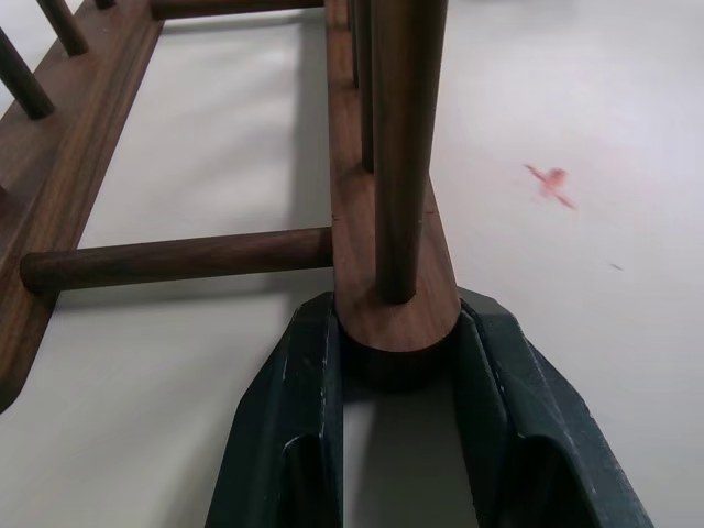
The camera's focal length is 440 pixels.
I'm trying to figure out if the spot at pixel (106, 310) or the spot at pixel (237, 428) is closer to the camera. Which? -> spot at pixel (237, 428)
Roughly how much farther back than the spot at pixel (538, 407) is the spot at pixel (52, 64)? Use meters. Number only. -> 0.091
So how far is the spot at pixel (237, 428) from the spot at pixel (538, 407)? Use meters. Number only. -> 0.044
